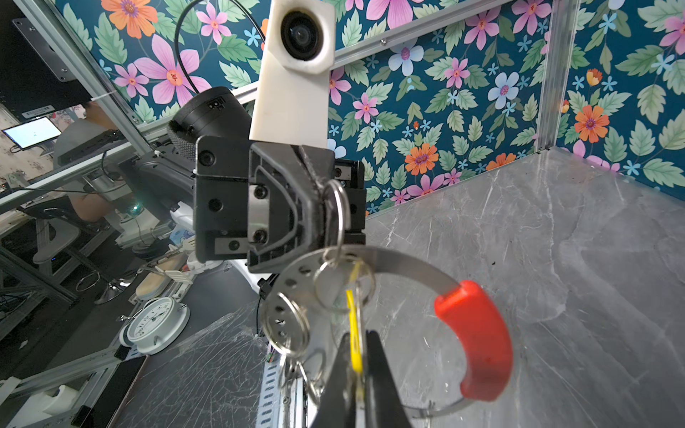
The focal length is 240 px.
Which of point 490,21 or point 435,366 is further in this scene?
point 490,21

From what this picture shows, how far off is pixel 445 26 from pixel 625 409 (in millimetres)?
691

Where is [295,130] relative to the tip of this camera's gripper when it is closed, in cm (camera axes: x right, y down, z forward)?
(-3.9, -9.6, 5.9)

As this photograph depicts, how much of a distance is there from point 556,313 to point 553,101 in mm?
572

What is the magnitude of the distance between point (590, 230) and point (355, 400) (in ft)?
1.97

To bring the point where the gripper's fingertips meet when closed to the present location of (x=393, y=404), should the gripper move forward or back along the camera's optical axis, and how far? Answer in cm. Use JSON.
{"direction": "back", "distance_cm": 3.3}

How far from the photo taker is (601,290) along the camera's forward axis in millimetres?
384

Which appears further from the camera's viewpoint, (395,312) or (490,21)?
(490,21)

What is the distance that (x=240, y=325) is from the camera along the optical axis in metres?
0.54

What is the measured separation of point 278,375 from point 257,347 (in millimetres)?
81

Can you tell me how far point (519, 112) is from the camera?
701 millimetres

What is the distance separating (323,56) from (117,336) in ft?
2.84

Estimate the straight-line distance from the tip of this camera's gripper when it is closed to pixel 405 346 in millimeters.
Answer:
368

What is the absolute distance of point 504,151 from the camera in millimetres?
757

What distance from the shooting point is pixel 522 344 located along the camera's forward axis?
0.36m

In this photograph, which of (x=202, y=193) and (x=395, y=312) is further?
(x=395, y=312)

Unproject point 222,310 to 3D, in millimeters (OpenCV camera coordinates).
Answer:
(-334, 238, 586)

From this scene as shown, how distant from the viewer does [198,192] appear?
125 mm

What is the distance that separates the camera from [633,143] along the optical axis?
52.5 centimetres

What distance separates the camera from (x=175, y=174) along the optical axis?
29.9 centimetres

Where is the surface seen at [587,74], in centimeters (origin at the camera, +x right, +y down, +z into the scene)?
(54.8, -29.9, 57.9)

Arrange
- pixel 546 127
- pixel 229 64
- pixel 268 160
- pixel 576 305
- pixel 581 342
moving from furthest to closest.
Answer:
pixel 546 127 → pixel 229 64 → pixel 576 305 → pixel 581 342 → pixel 268 160

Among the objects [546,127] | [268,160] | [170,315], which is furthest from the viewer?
[546,127]

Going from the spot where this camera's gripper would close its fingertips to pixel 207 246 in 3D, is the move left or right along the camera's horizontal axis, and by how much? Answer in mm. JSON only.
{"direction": "left", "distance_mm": 84}

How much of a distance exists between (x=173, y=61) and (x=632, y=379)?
907mm

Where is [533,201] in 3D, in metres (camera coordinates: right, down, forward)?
(0.407, -0.010, 0.565)

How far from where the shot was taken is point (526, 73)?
64.9cm
